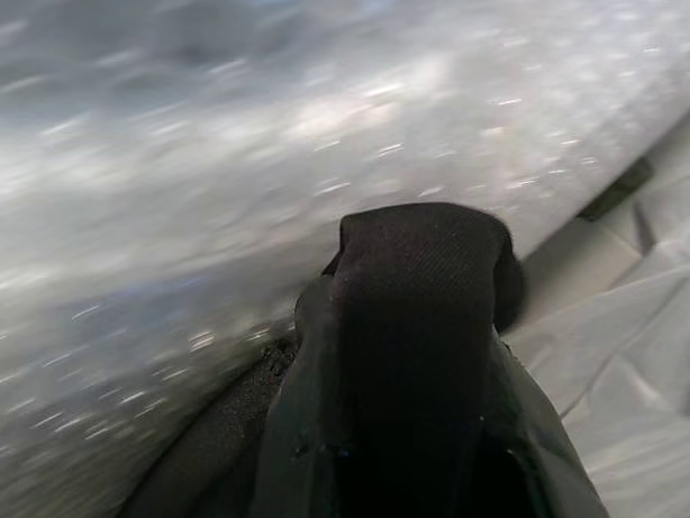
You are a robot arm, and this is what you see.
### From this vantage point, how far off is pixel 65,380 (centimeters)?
8.8 cm.

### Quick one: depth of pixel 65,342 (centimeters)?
8.2 cm.

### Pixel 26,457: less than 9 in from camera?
Yes.

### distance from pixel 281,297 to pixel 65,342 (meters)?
0.043 m.

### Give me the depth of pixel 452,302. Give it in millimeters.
64 mm.

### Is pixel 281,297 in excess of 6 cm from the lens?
Yes.

